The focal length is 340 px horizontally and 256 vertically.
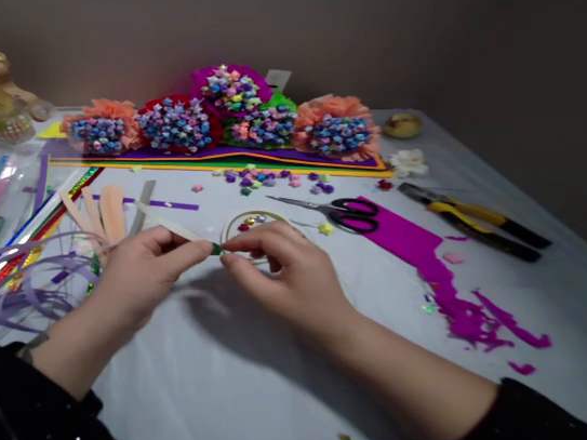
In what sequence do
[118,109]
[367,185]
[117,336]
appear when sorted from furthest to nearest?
[367,185]
[118,109]
[117,336]

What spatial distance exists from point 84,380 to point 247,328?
0.473ft

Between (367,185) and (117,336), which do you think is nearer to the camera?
(117,336)

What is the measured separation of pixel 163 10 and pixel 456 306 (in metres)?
1.18

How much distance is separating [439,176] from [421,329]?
0.28 metres

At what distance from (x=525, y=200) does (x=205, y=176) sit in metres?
0.42

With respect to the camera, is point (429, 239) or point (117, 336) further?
point (429, 239)

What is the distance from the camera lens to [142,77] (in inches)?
37.67

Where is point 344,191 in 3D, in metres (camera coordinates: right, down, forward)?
(0.064, -0.053, 0.496)

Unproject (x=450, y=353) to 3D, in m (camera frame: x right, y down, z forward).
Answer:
(0.122, 0.143, 0.384)

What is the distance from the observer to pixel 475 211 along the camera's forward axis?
0.50 m

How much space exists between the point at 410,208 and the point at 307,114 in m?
0.21

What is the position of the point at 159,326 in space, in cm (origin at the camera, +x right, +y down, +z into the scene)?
(-12.2, 12.7, 32.2)

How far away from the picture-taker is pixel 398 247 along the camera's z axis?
44.8cm

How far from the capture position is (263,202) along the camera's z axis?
0.45 metres

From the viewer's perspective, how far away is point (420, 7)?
3.417 ft

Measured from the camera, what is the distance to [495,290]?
437mm

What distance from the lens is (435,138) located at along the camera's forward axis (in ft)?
2.09

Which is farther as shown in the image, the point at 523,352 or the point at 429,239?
the point at 429,239

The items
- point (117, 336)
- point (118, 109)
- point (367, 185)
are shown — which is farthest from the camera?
point (367, 185)

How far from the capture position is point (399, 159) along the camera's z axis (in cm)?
53.9

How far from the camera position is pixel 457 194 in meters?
0.52

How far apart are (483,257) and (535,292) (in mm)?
52
